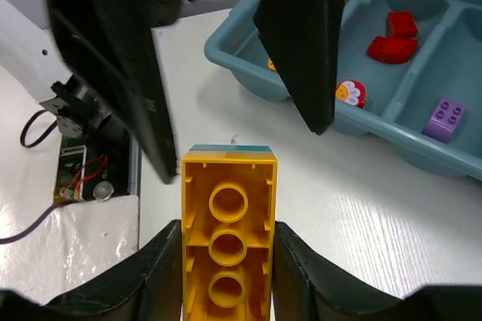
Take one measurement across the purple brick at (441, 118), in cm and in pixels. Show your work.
Actual size ≈ 3.3 cm
Endpoints: (432, 114), (457, 126)
Size in pixels = √((457 − 432)² + (126 − 114)²) = 28 px
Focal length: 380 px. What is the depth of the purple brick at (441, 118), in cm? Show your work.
Distance = focal length × actual size / size in pixels = 380 × 3.3 / 28 = 44.8 cm
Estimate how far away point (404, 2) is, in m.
0.563
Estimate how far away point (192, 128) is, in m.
0.565
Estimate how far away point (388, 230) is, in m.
0.448
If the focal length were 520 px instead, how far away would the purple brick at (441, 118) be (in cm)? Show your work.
Distance = focal length × actual size / size in pixels = 520 × 3.3 / 28 = 61.3 cm
